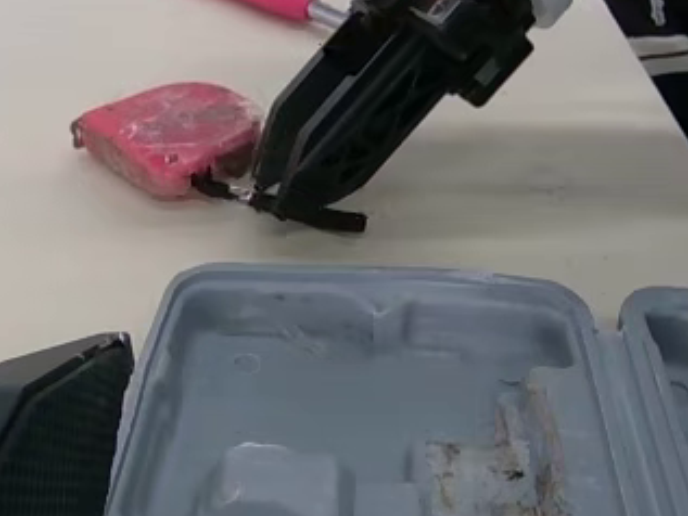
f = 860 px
Question: Which would the camera see as farther away: the surface at (482,198) or the surface at (29,447)?
Answer: The surface at (482,198)

Question: In this picture, how far from the camera is the surface at (513,363) (inches)? Round it.
Answer: 10 inches

Question: Camera-wise, the surface at (619,486) or the surface at (244,152), which is closer?
Answer: The surface at (619,486)

Question: how far away is the surface at (619,243) from the camera in this shot
Give it in inches. Round it.
Answer: 12 inches

Question: Calculate the distance from the surface at (244,152) to the surface at (285,441). Give it in inches. Round it.
Answer: 5 inches

